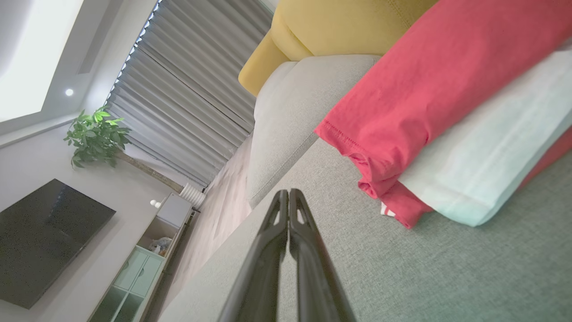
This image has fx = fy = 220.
(1) Depth reading at the plant at (x=95, y=136)? [feet] No need to be exact.
Solution: 9
(2) Depth comparison between the TV at (x=45, y=237) and the spot at pixel (x=160, y=91): which is farther?
Solution: spot at pixel (x=160, y=91)
(3) Given the garment at (x=429, y=89) and the spot at pixel (x=529, y=106), return the one farther from the camera.
Solution: garment at (x=429, y=89)
(4) How far from the camera would you say the spot at pixel (x=168, y=233) is? [feet] No need to be exact.
Solution: 9
(5) quick q: the spot at pixel (x=500, y=239) under 0.97ft from the cam? Reply YES or NO.
Solution: YES.
(6) How far does the camera sit from the spot at pixel (x=96, y=218)? [feet] No need to be exact.
Solution: 8
(7) Which one is more in the foreground, the spot at pixel (x=113, y=74) or the spot at pixel (x=447, y=224)?
Solution: spot at pixel (x=447, y=224)
(8) Calculate the distance from the TV at (x=45, y=237) to the plant at (x=95, y=136). [feet] No need to be exact.
Solution: 5
